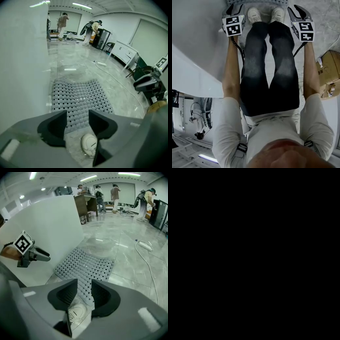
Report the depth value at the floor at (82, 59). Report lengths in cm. around 82.6cm
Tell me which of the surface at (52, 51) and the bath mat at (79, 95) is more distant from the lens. the surface at (52, 51)
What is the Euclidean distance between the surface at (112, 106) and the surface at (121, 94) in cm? around 26.0cm
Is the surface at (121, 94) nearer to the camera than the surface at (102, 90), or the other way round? the surface at (102, 90)
